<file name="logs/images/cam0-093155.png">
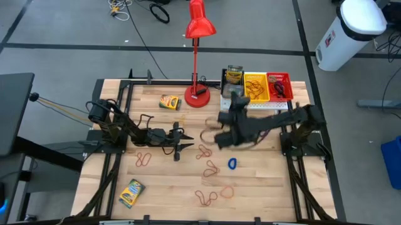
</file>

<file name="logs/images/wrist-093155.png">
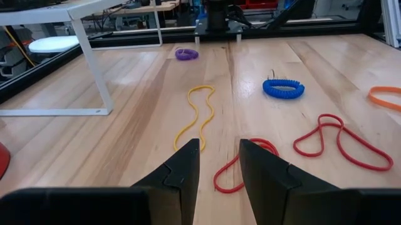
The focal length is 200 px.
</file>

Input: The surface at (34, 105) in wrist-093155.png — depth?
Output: 32.9 centimetres
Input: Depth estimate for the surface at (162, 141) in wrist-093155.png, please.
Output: 23.5 centimetres
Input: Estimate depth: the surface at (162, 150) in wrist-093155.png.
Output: 22.3 centimetres
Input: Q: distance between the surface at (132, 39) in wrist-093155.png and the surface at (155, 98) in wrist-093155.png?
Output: 31.6 centimetres
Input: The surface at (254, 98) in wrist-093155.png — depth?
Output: 29.5 centimetres
